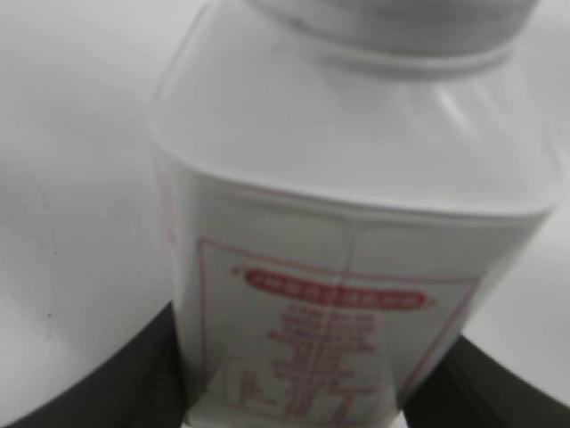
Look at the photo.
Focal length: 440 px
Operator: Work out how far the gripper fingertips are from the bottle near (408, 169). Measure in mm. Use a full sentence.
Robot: The separation between the fingertips and the bottle near (408, 169) measures 93 mm.
